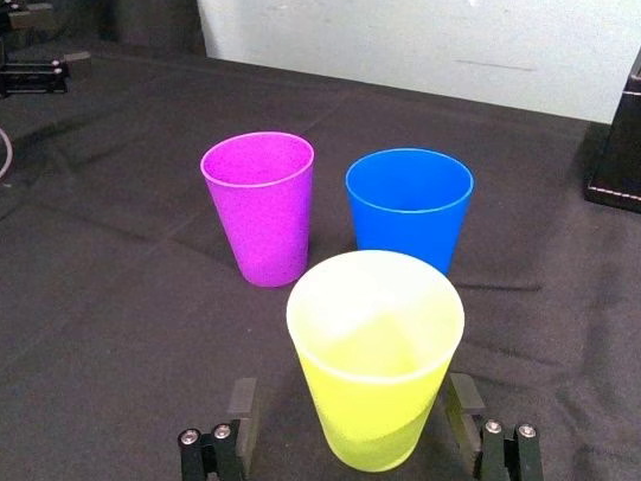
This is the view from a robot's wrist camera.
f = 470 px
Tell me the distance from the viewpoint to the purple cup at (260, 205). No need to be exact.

25 centimeters

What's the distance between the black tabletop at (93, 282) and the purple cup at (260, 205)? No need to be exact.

14 centimeters

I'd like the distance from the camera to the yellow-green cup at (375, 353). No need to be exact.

21 centimeters

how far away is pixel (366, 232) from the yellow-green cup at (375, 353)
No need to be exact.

6 centimeters

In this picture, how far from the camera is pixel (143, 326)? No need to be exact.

28 centimeters

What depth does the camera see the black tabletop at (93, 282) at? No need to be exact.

31 centimeters

